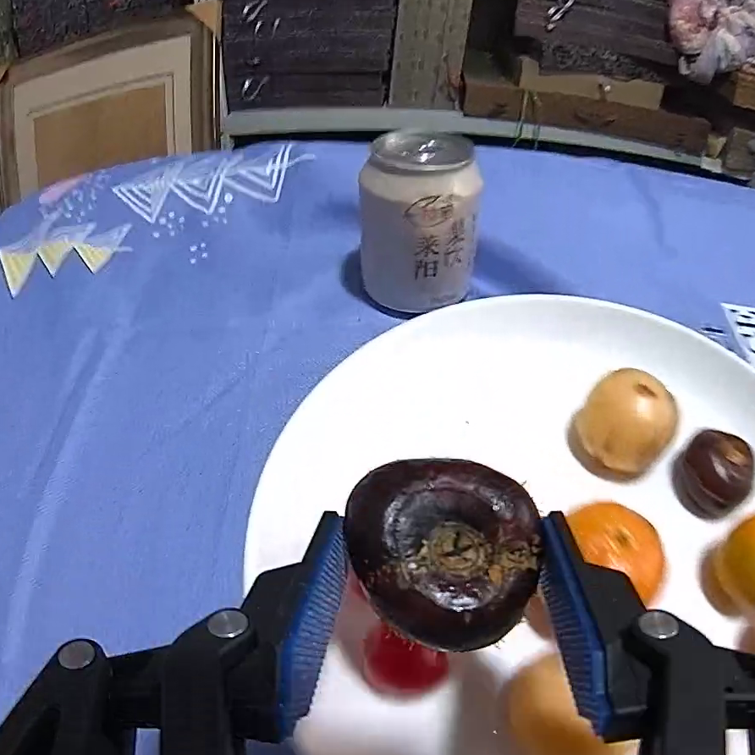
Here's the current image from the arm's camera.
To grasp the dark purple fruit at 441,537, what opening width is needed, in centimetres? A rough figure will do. about 4 centimetres
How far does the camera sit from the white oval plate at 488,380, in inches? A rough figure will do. about 9 inches
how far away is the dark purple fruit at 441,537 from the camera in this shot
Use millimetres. about 105 millimetres
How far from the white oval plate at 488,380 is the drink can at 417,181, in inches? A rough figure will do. about 4 inches
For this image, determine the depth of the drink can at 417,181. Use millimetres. about 233 millimetres
